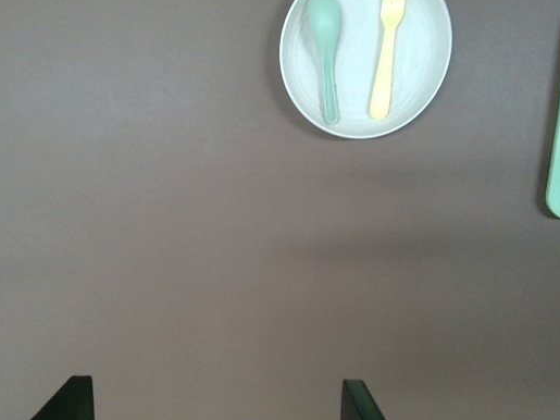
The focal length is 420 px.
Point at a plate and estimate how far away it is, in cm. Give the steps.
Pixel: (423, 33)
Edges: (280, 58), (449, 58)
Size in pixels = 449 - 280 = 169 px
True size: about 20.2 cm
Depth = focal length * true size / size in pixels = 420 * 20.2 / 169 = 50.2 cm
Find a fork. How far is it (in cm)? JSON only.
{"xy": [383, 91], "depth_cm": 51.4}
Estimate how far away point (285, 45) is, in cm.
51.0
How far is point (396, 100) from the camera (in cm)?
52.0
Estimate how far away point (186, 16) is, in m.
0.510
